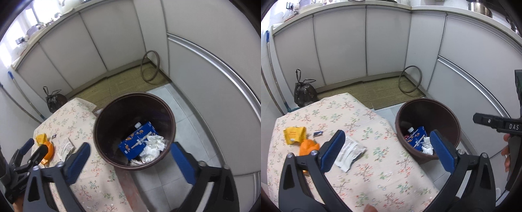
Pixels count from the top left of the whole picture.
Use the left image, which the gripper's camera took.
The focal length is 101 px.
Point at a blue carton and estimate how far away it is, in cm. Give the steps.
Position in the image: (138, 140)
Endpoints: (123, 153), (154, 128)
Size in pixels = √((154 - 123)² + (153 - 128)²) = 40 px
Real size ≈ 17.8 cm
Distance from the camera = focal length × real size / size in pixels = 101 × 17.8 / 40 = 44.9 cm
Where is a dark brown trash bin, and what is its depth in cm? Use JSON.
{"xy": [135, 96], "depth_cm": 35.8}
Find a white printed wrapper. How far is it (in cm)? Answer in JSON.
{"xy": [66, 147], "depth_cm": 32.0}
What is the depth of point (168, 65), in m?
0.560
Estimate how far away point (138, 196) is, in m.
0.304
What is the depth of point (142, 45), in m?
0.733
